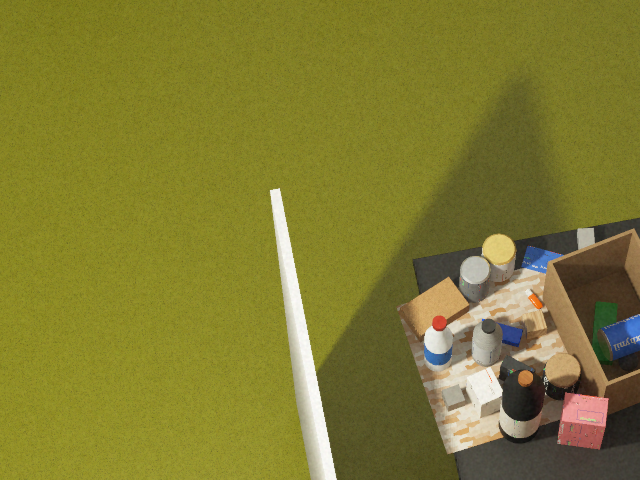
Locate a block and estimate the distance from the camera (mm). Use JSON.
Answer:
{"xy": [534, 324], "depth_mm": 5301}

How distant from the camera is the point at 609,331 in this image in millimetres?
5228

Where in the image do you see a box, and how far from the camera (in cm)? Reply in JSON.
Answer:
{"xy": [484, 392], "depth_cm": 519.3}

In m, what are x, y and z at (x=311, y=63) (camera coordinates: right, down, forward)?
(-0.023, -0.476, 6.578)

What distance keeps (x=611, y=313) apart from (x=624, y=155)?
1.200m

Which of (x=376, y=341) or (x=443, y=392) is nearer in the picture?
(x=443, y=392)

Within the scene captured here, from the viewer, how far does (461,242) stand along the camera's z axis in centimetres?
636.8

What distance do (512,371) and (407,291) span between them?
113.2 centimetres

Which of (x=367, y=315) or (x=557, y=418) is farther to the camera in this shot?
(x=367, y=315)

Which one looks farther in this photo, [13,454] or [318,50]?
[318,50]

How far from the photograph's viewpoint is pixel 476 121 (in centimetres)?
649.8

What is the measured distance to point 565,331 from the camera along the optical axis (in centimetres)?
525.8

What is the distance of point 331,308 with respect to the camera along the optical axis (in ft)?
20.702

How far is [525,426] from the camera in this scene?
5136mm

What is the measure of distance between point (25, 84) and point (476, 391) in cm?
193.4

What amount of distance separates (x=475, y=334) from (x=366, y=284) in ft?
3.778

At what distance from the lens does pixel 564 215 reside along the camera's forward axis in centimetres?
638.8

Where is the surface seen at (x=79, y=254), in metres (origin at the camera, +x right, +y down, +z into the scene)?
(-0.630, 0.038, 6.388)

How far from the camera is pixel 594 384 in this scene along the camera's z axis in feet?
16.957
